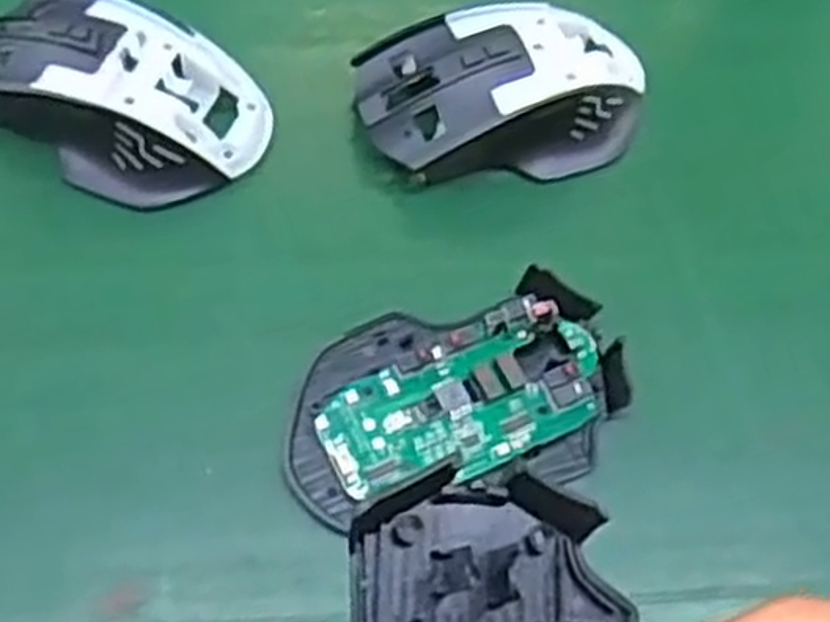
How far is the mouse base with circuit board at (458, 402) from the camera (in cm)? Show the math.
Edges: (285, 447), (627, 369)
True size ≈ 11.6 cm
Size in the image = √((627 - 285)² + (447 - 369)²) = 351 px
Focal length ≈ 1110 px
Depth = focal length × true size / size in the image = 1110 × 11.6 / 351 = 36.7 cm
